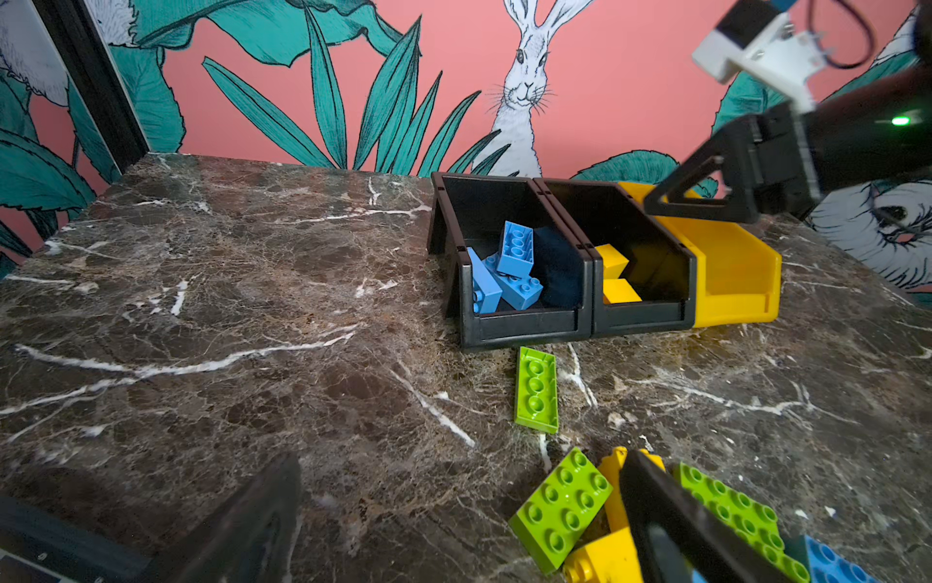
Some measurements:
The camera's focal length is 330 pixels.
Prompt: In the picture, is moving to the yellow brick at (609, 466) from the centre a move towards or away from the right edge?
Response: Towards

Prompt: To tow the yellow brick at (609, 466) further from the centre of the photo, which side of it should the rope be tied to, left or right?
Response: Right

